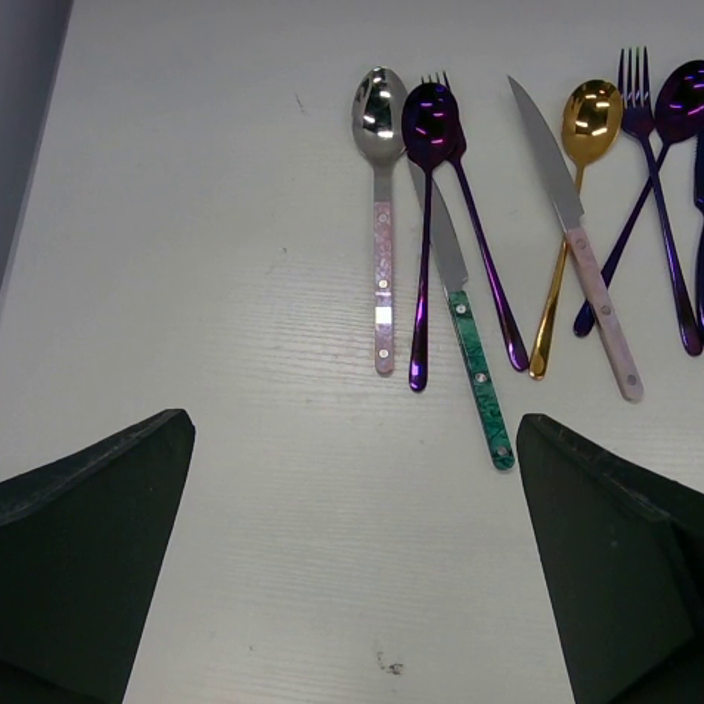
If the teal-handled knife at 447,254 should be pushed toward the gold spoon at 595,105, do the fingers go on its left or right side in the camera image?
left
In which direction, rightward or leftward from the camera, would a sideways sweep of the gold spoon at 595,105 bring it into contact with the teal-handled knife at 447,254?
leftward
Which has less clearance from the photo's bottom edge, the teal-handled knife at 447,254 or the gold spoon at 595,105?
the teal-handled knife
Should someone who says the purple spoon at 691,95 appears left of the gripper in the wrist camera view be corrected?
yes
